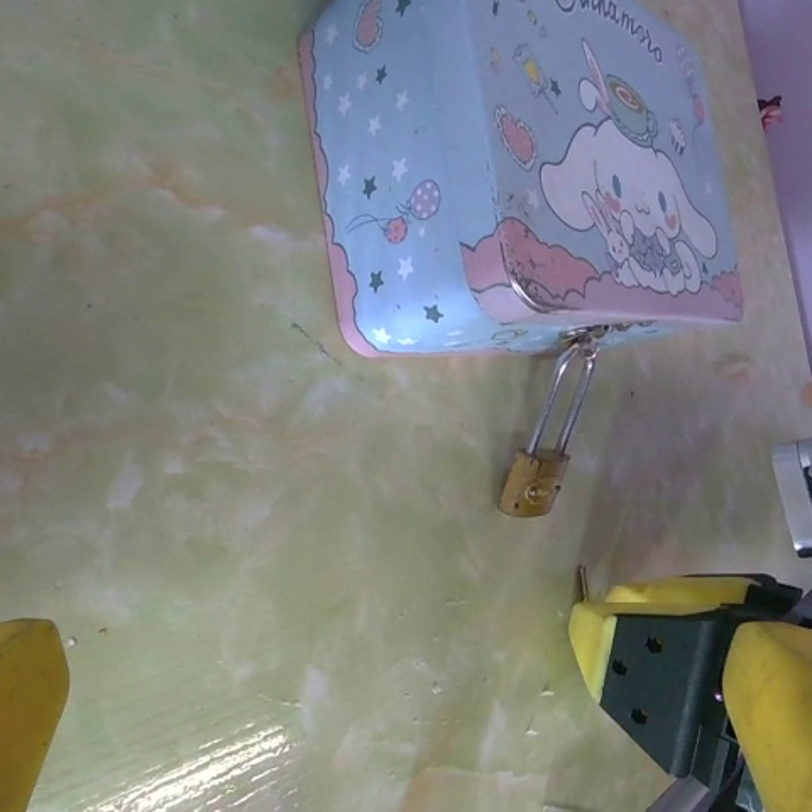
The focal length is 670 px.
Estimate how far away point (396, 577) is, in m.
0.23
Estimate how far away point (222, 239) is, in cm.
20.4
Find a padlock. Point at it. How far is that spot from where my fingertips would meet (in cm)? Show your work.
Where the fingertips would meet: pixel (393, 613), depth ≈ 9.5 cm
Padlock: pixel (533, 481), depth ≈ 26.2 cm
Forward = object depth - fingertip depth = 26.2 - 9.5 = 16.7 cm
Right of the fingertips ≈ 5.7 cm
Down from the fingertips ≈ 0.0 cm
Distance = sqrt(forward^2 + right^2 + down^2) = sqrt(16.7^2 + 5.7^2 + 0.0^2) = 17.6 cm
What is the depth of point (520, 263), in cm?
17.7
